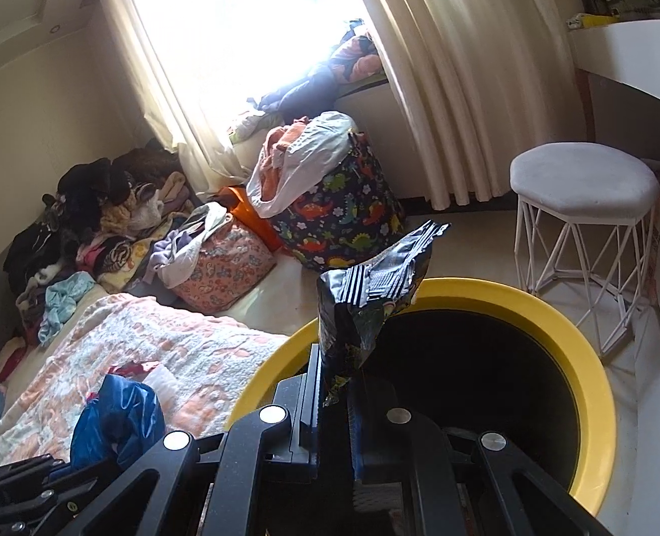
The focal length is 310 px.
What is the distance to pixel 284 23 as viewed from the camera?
4.239 ft

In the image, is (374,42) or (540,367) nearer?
(540,367)

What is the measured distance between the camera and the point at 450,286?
0.246 metres

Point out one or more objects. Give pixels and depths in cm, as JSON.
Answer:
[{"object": "white stool", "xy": [582, 200], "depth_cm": 37.4}, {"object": "black foil snack wrapper", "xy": [372, 285], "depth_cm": 7.8}, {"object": "blue bag", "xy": [118, 419], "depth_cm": 9.4}]

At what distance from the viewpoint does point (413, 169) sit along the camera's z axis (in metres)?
1.220

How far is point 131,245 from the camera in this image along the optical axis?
4.961 feet

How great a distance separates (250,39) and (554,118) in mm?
1651

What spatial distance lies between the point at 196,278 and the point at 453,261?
110.5 centimetres

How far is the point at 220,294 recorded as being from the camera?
4.647 ft

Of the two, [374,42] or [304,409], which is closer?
[304,409]

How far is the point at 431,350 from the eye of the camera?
0.859ft

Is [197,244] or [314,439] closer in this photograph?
[314,439]

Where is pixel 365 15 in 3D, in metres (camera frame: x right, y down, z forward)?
(0.117, -0.866, 0.790)

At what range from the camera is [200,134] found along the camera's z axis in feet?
4.896

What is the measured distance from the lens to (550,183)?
1.466 ft

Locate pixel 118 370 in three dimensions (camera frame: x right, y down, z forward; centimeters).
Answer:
(-30.4, 14.3, 34.9)

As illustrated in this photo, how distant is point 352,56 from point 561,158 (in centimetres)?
96.7

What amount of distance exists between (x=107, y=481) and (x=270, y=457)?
102 millimetres
